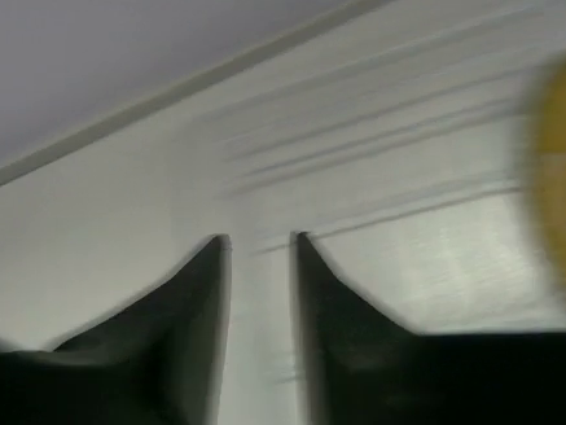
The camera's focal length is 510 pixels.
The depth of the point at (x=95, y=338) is 78mm.
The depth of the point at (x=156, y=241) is 505mm.
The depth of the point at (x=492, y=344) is 34mm.
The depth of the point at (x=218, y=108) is 528mm.
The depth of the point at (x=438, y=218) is 417mm.
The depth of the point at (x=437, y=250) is 410mm.
